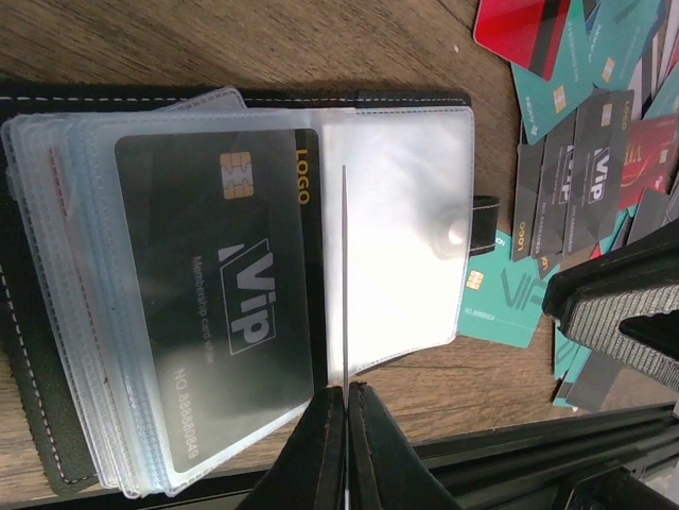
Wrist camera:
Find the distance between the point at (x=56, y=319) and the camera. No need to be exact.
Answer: approximately 9 cm
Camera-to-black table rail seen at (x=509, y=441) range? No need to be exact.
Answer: approximately 28 cm
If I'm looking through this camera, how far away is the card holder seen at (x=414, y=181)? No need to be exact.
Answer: approximately 14 cm
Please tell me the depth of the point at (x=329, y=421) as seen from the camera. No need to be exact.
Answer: approximately 7 cm
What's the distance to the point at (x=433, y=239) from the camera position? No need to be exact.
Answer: approximately 15 cm
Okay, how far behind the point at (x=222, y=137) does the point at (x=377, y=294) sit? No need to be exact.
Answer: approximately 5 cm
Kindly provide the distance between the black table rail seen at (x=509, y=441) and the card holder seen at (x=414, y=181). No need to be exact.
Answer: approximately 22 cm
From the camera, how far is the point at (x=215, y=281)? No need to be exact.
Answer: approximately 10 cm
